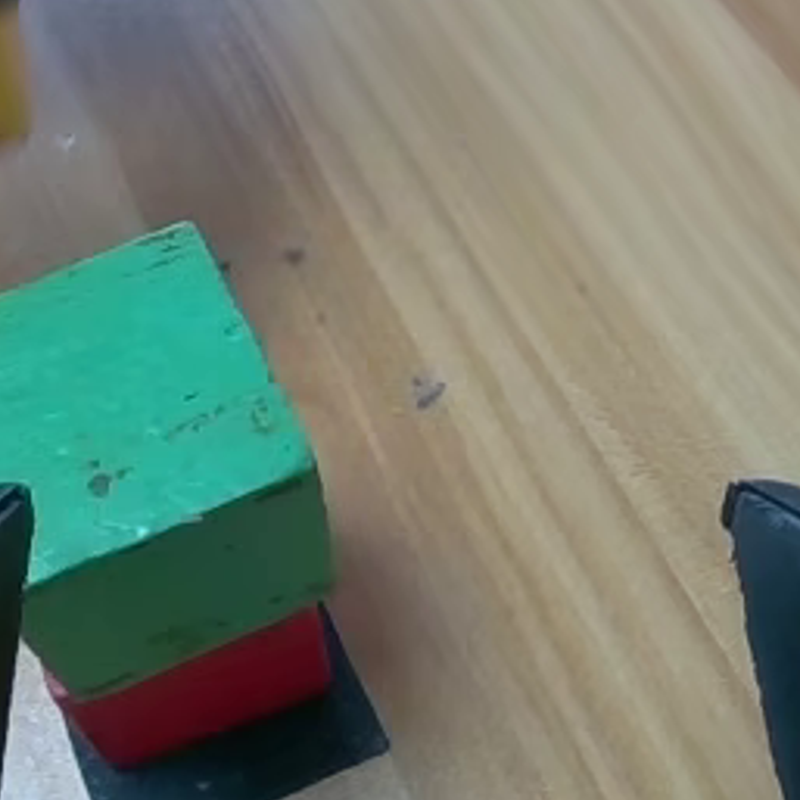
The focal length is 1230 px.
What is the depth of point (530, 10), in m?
0.287
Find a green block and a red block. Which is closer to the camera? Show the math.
Green block: at (113, 387), depth ≈ 15.7 cm
Red block: at (263, 670), depth ≈ 19.8 cm
Comparison: 15.7 < 19.8
Answer: green block
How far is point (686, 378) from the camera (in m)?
0.234
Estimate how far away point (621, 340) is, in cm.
24.0
